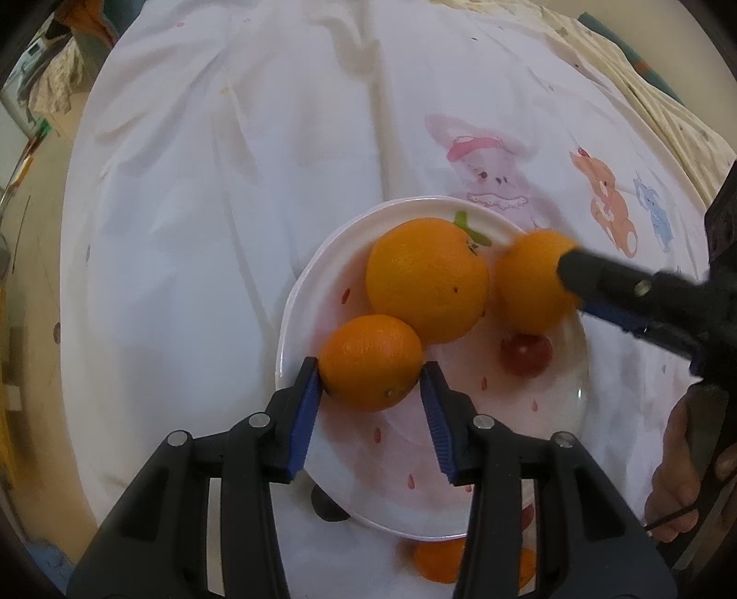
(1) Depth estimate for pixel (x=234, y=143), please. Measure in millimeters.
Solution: 152mm.
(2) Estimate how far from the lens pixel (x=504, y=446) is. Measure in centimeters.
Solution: 6.4cm.
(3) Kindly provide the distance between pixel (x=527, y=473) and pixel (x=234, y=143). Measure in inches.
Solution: 8.8in.
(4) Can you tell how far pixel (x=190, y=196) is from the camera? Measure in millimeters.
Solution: 135mm.
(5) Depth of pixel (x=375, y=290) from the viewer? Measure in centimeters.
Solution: 12.4cm.
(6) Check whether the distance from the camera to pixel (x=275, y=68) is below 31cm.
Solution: Yes.
